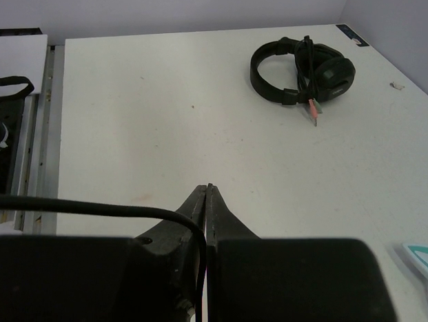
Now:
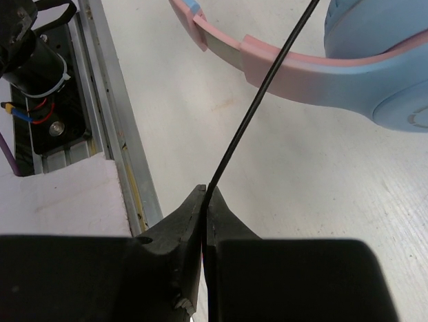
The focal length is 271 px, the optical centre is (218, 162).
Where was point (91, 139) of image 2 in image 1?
[4, 209]
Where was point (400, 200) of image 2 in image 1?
hidden
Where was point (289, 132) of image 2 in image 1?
hidden
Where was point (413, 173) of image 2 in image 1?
hidden
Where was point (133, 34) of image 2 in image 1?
[81, 123]
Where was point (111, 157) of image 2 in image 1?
[21, 228]
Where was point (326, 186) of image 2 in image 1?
hidden
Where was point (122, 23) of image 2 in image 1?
[75, 111]
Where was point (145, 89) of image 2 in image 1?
[77, 170]
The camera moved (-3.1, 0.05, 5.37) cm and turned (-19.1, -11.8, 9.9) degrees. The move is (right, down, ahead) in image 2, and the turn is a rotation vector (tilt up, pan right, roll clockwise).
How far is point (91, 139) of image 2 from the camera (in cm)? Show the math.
Same point in image 1: (4, 209)
Lens distortion: small
Without the rotation = (4, 209) rotated by (19.1, 11.8, -9.9) degrees = (88, 145)
Disparity in y = 145 − 139 = 6 px, too small to triangulate
Depth by eye ≈ 32.1 cm
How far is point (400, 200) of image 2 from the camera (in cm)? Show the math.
Same point in image 1: hidden, so can't triangulate
Depth by eye ≈ 24.3 cm
